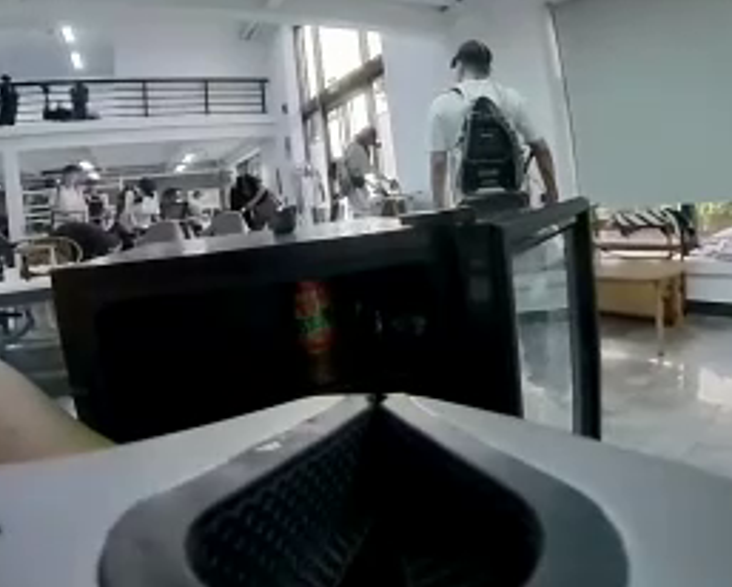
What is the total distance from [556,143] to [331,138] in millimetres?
2753

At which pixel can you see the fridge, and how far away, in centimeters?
(331, 317), 61.5 centimeters

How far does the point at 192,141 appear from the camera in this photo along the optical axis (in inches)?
169.69

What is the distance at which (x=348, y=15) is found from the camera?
3219 millimetres

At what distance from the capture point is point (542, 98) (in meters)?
3.224

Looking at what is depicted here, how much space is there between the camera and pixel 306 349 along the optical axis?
0.627m

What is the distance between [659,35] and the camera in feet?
7.865

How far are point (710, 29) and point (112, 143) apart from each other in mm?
5574

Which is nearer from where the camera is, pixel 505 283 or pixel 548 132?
pixel 505 283

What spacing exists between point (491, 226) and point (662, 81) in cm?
336.0

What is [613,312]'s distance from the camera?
2.886m

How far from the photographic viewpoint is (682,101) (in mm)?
2466

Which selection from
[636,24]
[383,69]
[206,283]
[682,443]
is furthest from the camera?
[383,69]

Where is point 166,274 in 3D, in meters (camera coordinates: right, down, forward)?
(-0.168, -0.011, 0.351)

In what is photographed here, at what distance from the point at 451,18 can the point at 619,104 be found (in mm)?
1929

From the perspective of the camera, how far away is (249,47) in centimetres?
426.7

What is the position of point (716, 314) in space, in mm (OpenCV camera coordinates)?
(2369, 267, 2496)

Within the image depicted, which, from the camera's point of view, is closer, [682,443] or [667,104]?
[682,443]
